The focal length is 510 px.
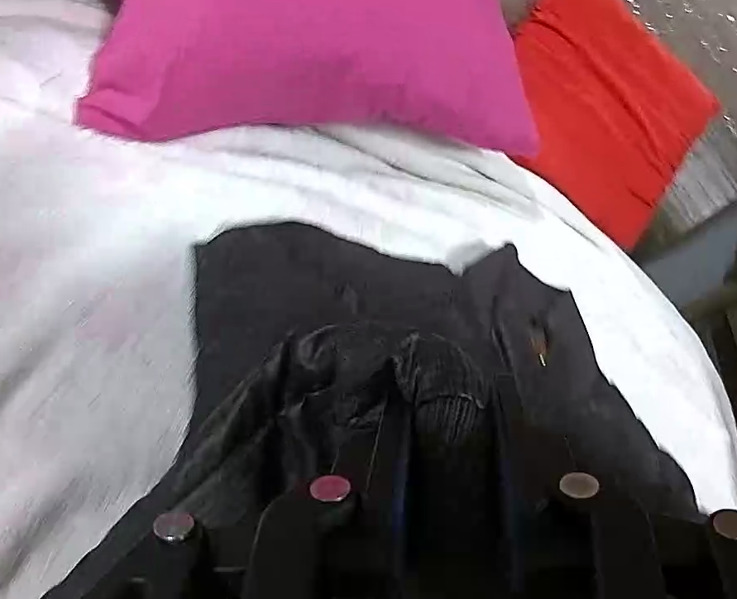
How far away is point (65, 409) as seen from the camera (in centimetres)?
20.9

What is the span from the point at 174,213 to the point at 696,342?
84.9 centimetres

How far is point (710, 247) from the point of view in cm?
103.0

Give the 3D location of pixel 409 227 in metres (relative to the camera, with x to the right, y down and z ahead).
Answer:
(0.034, -0.060, 0.420)

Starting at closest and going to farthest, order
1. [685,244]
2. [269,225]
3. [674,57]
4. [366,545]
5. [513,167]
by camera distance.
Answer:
[366,545], [269,225], [513,167], [674,57], [685,244]

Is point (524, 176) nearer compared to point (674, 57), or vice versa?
point (524, 176)

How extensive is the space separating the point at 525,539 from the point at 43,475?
21.4 cm

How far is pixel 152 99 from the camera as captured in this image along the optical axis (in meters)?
0.30

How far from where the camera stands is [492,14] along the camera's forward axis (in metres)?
0.41

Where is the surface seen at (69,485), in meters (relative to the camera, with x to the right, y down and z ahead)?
(-0.140, 0.086, 0.193)

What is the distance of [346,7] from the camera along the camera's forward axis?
0.32 metres

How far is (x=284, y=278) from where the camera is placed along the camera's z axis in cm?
29.4

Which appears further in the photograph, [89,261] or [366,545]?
[89,261]

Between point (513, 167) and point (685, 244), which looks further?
point (685, 244)

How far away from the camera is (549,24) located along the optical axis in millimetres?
696

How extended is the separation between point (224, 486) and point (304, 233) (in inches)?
9.10

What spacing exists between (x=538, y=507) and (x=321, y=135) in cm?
40.0

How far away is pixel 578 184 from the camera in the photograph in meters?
0.72

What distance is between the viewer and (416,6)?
354 mm

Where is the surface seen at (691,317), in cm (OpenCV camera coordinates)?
(82.5, 6.1, 111.9)

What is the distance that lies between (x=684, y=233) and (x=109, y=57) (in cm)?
119.2

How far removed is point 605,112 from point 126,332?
2.486ft

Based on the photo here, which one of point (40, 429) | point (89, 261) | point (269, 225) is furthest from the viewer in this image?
point (269, 225)
